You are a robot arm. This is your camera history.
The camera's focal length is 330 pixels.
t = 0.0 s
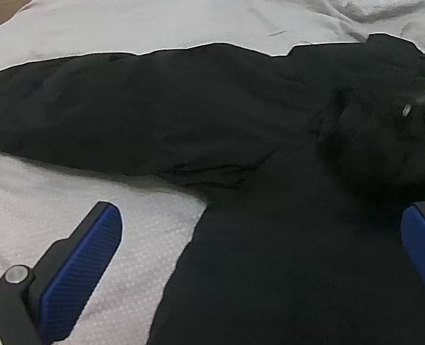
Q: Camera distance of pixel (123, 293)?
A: 266 millimetres
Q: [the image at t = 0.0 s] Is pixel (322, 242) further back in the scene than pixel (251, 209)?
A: nope
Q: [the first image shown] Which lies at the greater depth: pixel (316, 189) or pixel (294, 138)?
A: pixel (294, 138)
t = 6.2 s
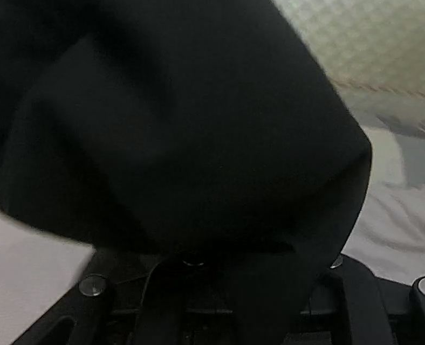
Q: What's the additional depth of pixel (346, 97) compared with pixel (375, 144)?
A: 207 millimetres
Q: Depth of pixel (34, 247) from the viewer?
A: 464 millimetres
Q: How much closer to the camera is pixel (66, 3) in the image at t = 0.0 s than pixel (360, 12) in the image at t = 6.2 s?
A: 160 millimetres
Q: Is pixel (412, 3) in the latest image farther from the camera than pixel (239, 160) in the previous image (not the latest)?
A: yep
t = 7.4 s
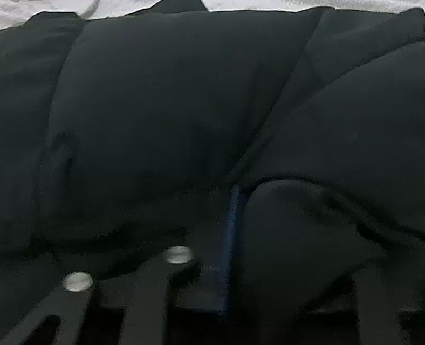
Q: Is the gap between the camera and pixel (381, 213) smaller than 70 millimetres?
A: nope
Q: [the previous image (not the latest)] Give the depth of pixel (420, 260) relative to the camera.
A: 536 millimetres
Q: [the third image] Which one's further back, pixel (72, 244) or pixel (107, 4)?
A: pixel (107, 4)
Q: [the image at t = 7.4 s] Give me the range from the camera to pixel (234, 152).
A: 134 millimetres
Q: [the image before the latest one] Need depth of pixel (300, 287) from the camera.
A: 73 millimetres
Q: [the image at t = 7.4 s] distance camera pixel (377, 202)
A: 102 millimetres
